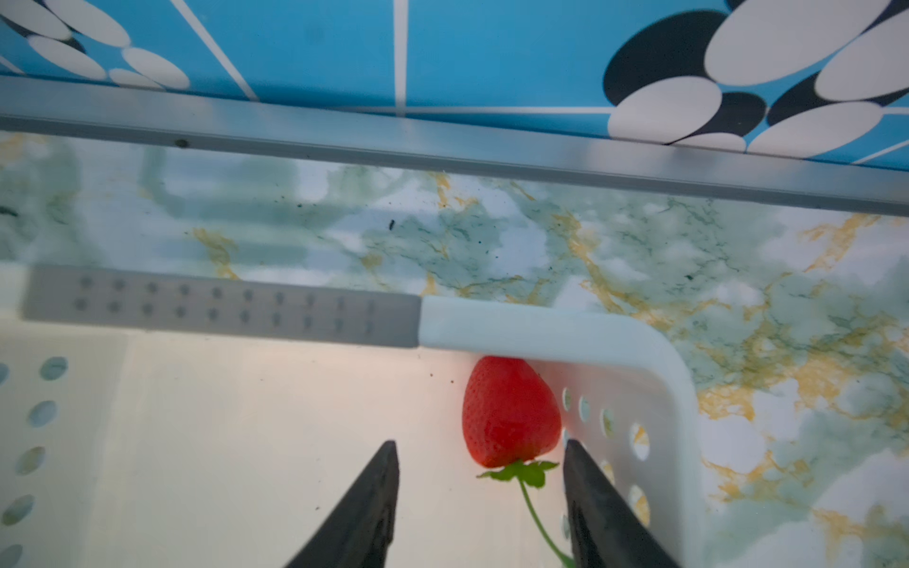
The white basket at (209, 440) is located 5 in from the end effector's fingertips.
